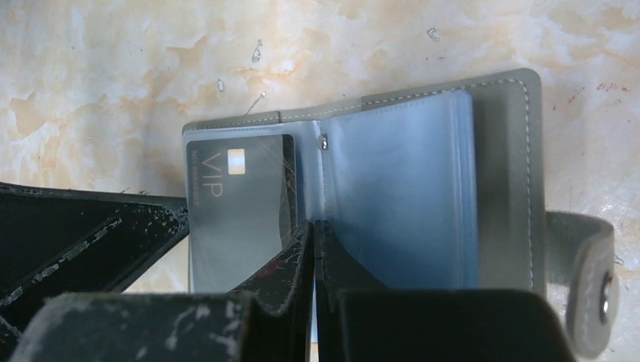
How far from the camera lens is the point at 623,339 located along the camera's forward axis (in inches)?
4.45

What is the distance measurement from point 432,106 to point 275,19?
0.295ft

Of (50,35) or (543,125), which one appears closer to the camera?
(543,125)

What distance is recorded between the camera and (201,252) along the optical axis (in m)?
0.170

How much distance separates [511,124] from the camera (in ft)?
0.393

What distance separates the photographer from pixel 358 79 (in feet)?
0.475

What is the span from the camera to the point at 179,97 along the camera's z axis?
7.29 inches

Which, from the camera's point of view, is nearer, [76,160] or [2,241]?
[2,241]

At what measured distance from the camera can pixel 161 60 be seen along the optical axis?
0.189m

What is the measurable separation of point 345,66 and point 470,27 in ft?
0.162

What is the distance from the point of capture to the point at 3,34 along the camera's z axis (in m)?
0.247

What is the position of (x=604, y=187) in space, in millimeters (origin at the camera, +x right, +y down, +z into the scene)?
(93, 2, 113)

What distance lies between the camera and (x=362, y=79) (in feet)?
0.473

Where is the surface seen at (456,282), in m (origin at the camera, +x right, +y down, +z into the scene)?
(0.043, 0.032, 0.112)

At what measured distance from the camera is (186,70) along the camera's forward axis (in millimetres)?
182

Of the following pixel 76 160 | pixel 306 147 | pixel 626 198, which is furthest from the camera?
pixel 76 160

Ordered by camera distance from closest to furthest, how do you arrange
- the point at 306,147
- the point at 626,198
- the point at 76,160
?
the point at 626,198, the point at 306,147, the point at 76,160

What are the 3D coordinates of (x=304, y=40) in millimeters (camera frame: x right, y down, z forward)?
(-7, -61, 154)

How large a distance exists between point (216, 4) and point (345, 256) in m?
0.141

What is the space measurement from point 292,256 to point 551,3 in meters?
0.119

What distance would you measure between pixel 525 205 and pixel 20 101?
1.018 feet

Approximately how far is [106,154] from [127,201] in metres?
0.077

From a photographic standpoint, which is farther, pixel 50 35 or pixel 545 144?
pixel 50 35
